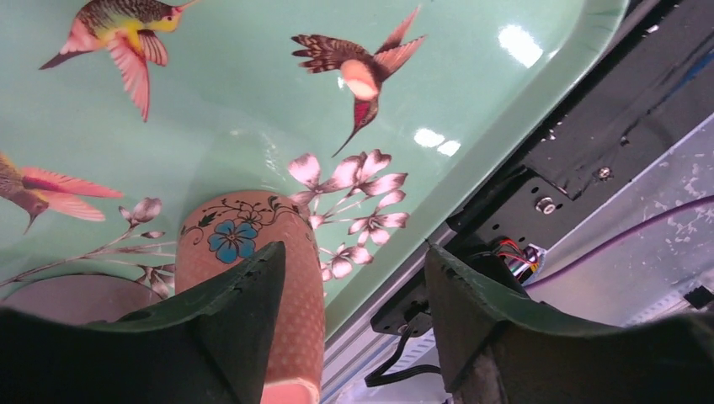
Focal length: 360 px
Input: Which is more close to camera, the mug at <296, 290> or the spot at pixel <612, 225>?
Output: The mug at <296, 290>
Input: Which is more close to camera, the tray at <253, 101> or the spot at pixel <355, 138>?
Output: The tray at <253, 101>
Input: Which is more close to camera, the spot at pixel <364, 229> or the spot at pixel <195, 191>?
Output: The spot at pixel <195, 191>
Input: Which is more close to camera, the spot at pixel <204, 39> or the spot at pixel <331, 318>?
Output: The spot at pixel <204, 39>
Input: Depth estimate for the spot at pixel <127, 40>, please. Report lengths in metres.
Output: 0.143 m
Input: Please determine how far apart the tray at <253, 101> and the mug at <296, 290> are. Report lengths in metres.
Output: 0.092 m
